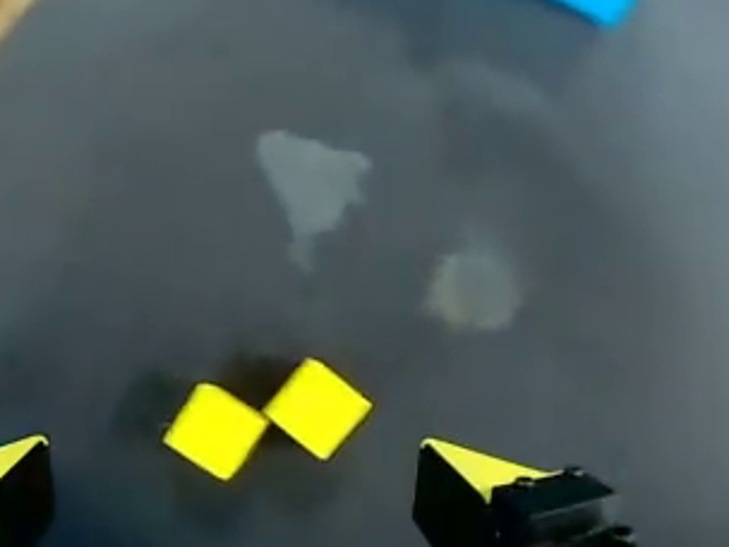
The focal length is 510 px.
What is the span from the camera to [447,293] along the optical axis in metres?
0.253

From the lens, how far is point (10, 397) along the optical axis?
8.31 inches

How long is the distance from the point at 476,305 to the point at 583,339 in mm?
67

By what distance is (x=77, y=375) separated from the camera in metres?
0.220

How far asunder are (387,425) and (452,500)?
5.49 inches

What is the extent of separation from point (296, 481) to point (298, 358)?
5.9cm

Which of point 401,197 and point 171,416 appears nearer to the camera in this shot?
point 171,416

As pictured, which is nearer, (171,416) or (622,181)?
(171,416)

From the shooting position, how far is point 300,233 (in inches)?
9.90

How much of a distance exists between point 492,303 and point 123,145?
21.7cm

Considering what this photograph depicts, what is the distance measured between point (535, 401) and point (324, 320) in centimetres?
11.7

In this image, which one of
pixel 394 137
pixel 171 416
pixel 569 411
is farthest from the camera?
pixel 394 137

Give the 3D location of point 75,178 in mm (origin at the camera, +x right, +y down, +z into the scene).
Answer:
(-158, -54, 244)

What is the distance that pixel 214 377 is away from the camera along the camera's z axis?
0.229 m

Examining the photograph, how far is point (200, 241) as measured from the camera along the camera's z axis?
244mm

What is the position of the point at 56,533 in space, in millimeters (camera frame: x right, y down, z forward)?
(-148, 137, 198)

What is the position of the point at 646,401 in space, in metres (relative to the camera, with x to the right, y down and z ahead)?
(0.166, 0.071, 0.252)

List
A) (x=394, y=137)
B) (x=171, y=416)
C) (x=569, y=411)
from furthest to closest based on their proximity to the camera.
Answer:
(x=394, y=137)
(x=569, y=411)
(x=171, y=416)

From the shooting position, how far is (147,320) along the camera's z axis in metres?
0.231

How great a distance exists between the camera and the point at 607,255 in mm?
270

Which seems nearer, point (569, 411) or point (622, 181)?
point (569, 411)

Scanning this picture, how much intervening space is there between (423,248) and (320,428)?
0.343 ft

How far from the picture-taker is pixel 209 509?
0.214 meters
